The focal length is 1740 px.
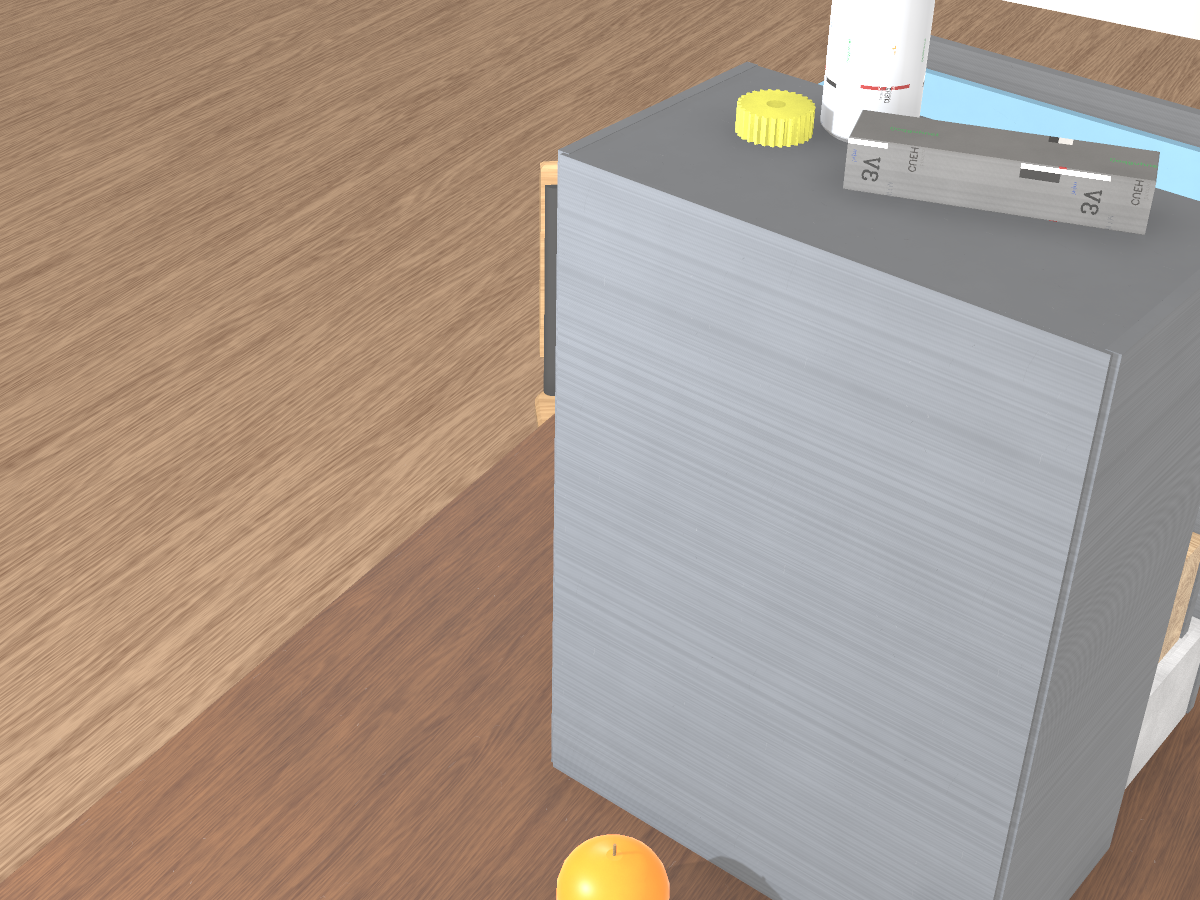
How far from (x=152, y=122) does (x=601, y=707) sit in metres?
3.78

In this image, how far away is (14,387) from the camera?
3607 millimetres

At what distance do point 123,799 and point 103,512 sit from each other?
193.6 cm

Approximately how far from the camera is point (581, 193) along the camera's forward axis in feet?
3.74

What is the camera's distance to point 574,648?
135.3 centimetres

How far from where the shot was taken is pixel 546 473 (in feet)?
5.90

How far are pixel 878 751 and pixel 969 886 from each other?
110 mm

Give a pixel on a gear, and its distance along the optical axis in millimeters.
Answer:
[775,118], 1145 millimeters

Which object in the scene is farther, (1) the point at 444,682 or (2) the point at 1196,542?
(1) the point at 444,682

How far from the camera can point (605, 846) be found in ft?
4.15

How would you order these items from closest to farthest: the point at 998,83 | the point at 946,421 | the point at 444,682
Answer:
1. the point at 946,421
2. the point at 998,83
3. the point at 444,682

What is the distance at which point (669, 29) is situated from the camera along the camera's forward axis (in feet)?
17.93

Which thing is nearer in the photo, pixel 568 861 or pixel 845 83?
pixel 845 83

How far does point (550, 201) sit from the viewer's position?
8.435ft

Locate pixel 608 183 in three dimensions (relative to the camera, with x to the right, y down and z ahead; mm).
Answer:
(5, -172, 1121)

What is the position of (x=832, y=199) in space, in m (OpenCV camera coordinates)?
(0.146, -0.157, 1.090)

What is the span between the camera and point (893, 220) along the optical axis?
1067 mm

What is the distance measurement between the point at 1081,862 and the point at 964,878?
0.603ft
